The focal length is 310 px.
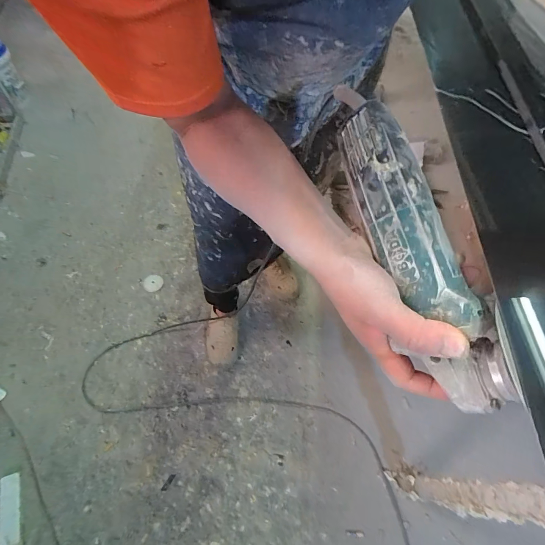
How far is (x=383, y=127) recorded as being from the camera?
26.7cm

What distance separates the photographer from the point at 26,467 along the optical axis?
0.82 meters

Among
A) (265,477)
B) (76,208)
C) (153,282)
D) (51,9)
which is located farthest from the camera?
(76,208)

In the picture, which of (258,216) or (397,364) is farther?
(258,216)

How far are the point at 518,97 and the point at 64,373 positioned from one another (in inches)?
49.96

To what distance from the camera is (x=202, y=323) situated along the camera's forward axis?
3.716 feet

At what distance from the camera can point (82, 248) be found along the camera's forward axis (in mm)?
1269

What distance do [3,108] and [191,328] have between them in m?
1.61

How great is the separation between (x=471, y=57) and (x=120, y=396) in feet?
3.76

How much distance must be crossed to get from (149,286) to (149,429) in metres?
0.52

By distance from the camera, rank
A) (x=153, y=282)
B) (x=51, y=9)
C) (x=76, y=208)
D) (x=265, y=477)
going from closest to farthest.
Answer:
(x=51, y=9) → (x=265, y=477) → (x=153, y=282) → (x=76, y=208)

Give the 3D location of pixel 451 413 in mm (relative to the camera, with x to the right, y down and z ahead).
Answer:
(560, 443, 989)

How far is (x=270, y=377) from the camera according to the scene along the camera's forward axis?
1.04 metres

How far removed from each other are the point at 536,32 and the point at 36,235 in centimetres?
161.3

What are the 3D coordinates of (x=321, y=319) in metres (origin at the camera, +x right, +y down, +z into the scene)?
(0.176, 0.174, 1.139)

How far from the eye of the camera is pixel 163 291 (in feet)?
3.94

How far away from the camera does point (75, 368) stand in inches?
40.25

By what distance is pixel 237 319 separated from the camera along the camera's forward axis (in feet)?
3.62

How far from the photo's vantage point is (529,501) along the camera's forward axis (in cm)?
47.8

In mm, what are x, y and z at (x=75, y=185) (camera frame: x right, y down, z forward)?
(-976, -427, 1537)

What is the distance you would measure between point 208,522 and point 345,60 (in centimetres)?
105.0

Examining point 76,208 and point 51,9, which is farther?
point 76,208

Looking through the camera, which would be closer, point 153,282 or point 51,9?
point 51,9
